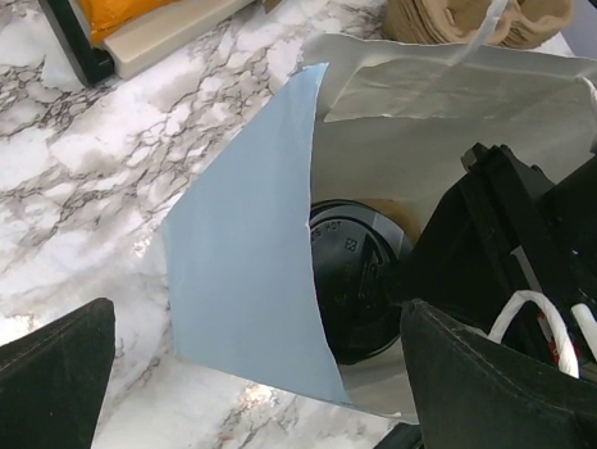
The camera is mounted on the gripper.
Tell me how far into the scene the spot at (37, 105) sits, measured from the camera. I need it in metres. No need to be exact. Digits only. 0.38
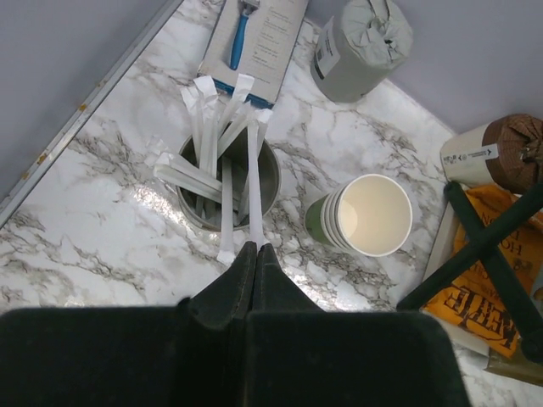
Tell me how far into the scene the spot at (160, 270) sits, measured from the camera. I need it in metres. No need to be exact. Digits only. 0.45
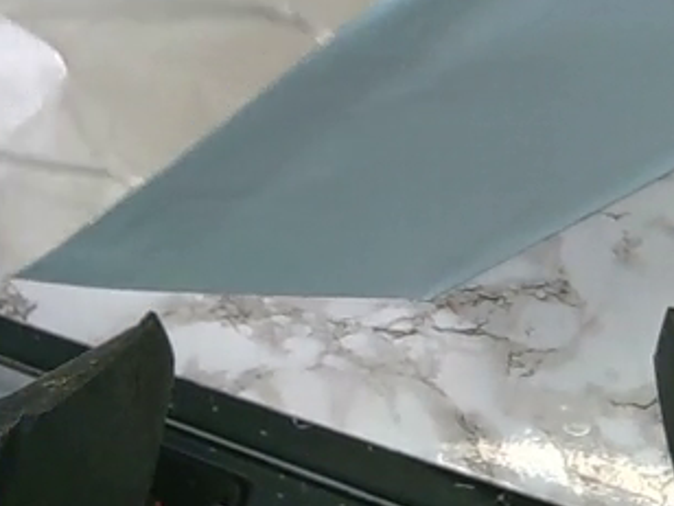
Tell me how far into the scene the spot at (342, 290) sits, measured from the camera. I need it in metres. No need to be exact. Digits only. 0.42
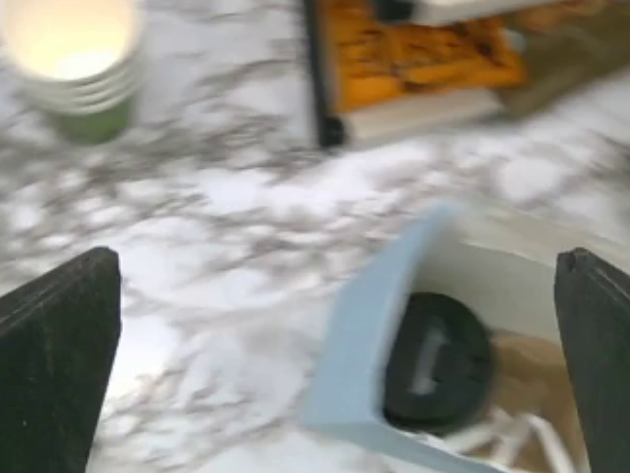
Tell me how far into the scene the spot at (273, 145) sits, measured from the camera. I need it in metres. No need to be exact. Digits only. 0.65
